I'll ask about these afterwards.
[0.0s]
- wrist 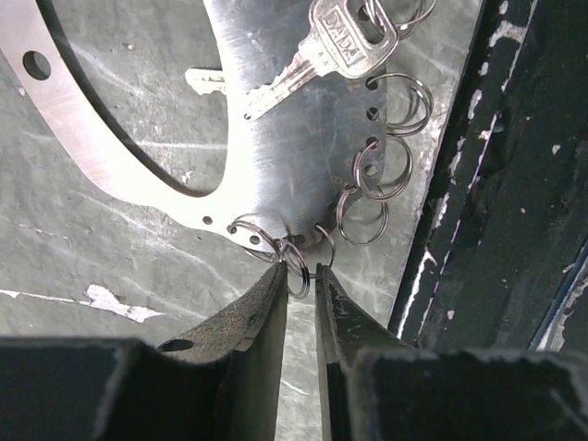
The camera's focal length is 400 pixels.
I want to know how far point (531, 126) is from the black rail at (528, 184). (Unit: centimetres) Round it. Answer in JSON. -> {"estimate_cm": 2}
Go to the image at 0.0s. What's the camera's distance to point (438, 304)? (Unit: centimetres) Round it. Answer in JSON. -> {"estimate_cm": 17}
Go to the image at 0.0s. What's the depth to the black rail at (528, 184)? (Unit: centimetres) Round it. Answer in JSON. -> {"estimate_cm": 14}
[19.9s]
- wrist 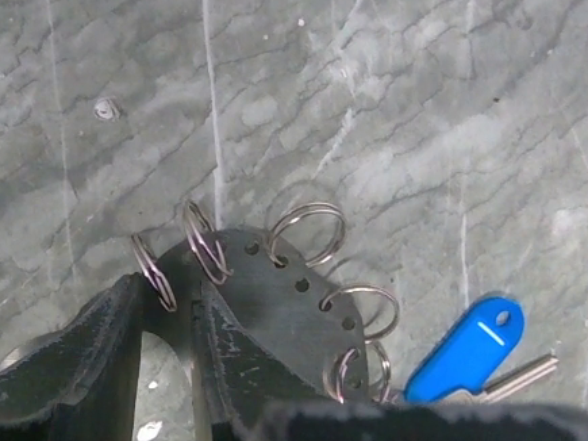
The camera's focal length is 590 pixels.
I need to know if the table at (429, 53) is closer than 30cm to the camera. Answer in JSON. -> {"estimate": true}
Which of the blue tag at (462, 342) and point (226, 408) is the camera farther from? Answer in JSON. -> {"estimate": "blue tag at (462, 342)"}
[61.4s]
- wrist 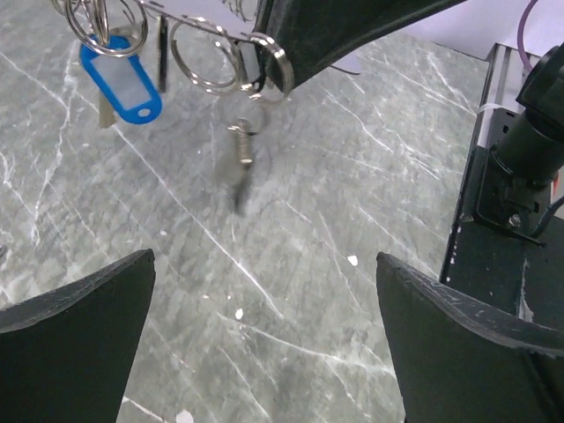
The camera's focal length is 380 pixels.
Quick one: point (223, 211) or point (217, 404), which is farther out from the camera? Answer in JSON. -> {"estimate": "point (223, 211)"}
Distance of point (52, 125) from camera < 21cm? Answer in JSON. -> {"estimate": false}
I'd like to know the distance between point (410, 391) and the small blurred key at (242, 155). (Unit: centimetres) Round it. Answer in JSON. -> {"estimate_cm": 30}
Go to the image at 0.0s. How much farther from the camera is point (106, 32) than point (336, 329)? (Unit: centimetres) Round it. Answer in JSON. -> {"estimate_cm": 5}
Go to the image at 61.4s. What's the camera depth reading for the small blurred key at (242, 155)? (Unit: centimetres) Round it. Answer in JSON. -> {"estimate_cm": 38}
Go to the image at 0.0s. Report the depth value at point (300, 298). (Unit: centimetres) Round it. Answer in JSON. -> {"estimate_cm": 17}
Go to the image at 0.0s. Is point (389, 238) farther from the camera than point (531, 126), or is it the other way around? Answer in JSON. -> {"estimate": "point (389, 238)"}
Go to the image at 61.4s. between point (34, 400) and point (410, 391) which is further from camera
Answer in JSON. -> {"estimate": "point (410, 391)"}
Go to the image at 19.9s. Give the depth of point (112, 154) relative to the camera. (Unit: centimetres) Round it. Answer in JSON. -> {"estimate_cm": 15}
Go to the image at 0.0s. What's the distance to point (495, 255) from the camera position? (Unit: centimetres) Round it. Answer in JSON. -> {"estimate_cm": 15}
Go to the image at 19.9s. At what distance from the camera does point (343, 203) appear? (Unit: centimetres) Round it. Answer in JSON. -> {"estimate_cm": 17}
